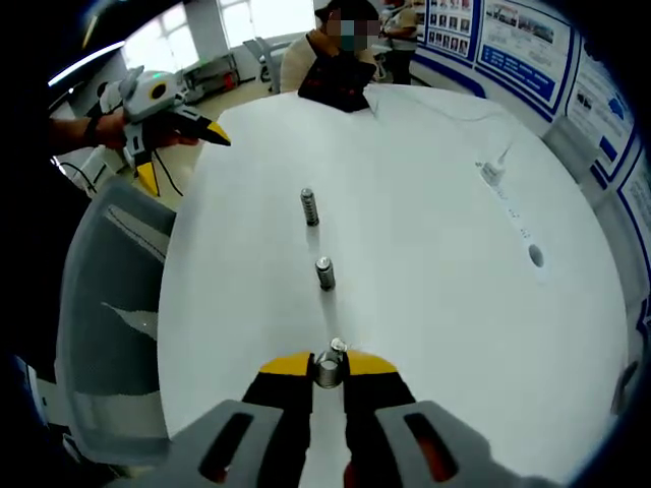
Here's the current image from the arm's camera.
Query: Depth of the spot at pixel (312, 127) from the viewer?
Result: I'd say 15.9 inches.
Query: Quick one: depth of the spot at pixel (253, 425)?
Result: 1.7 inches or so.
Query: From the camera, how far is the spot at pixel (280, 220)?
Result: The spot at pixel (280, 220) sits about 11.2 inches away.
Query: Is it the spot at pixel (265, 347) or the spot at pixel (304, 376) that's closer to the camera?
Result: The spot at pixel (304, 376) is closer.
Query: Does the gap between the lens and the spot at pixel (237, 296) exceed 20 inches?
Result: No.
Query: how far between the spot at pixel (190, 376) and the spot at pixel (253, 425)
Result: Estimated: 8.9 inches.
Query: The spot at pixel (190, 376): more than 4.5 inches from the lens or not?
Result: Yes.
